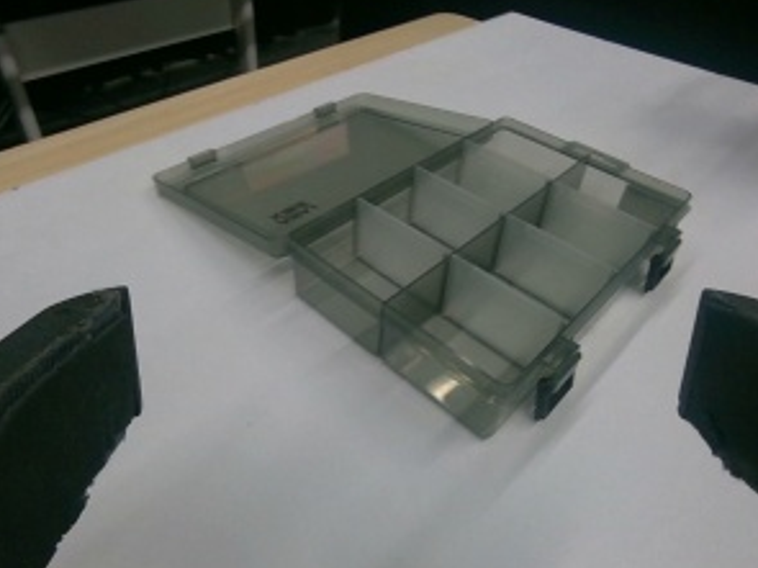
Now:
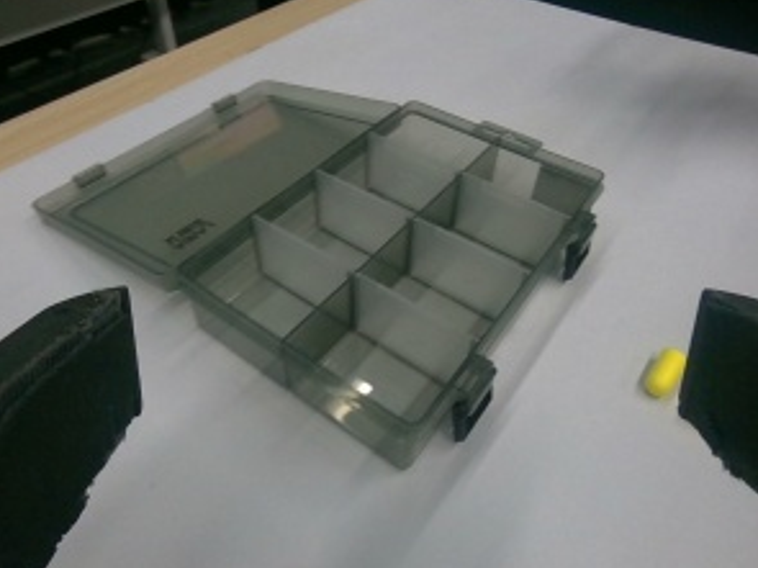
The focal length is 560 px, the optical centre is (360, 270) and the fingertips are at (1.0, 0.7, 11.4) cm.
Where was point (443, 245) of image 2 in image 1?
[531, 242]
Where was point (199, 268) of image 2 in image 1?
[307, 237]
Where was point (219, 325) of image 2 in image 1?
[323, 290]
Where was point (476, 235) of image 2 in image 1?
[563, 236]
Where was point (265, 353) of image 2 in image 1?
[365, 316]
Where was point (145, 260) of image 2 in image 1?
[254, 230]
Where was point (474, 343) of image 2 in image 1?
[562, 326]
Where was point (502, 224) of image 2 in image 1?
[588, 230]
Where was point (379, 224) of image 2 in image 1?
[470, 220]
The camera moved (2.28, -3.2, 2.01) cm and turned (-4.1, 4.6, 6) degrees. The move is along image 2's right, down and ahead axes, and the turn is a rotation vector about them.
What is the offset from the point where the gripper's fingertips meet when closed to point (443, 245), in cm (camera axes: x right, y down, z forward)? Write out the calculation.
Same point in image 1: (531, 242)
Lens distortion: small
Corrected for the turn = (531, 242) rotated by (4.1, -4.6, -6) degrees = (478, 187)
Shift in y = 187 - 245 = -58 px
Pixels from centre = 187 - 270 = -83 px
Depth = (focal length * move down - pixels from centre * move ahead) / shift = (560 * (-3.2) - (-83) * 2.01) / (-58) = (-1792 - (-166.83)) / (-58) = -1625.17 / (-58) = 28.0 cm
Right of the camera = (x - centre x) * depth / focal length = (443 - 360) * 28.0 / 560 = 4.2 cm
Down from the camera = (y - centre y) * depth / focal length = (245 - 270) * 28.0 / 560 = -1.2 cm
From the fingertips = (right, down, depth) - fingertips = (4.2, -1.2, 28.0) - (1.0, 0.7, 11.4) = (3.2, -1.9, 16.6) cm
Between the fingers? no
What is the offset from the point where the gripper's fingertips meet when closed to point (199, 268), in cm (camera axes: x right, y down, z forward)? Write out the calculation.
Same point in image 1: (307, 237)
Lens distortion: small
Corrected for the turn = (307, 237) rotated by (4.1, -4.6, -6) degrees = (255, 204)
Shift in y = 204 - 268 = -64 px
Pixels from centre = 204 - 270 = -66 px
Depth = (focal length * move down - pixels from centre * move ahead) / shift = (560 * (-3.2) - (-66) * 2.01) / (-64) = (-1792 - (-132.66)) / (-64) = -1659.34 / (-64) = 25.9 cm
Right of the camera = (x - centre x) * depth / focal length = (199 - 360) * 25.9 / 560 = -7.4 cm
Down from the camera = (y - centre y) * depth / focal length = (268 - 270) * 25.9 / 560 = -0.1 cm
From the fingertips = (right, down, depth) - fingertips = (-7.4, -0.1, 25.9) - (1.0, 0.7, 11.4) = (-8.4, -0.8, 14.5) cm
Between the fingers? no
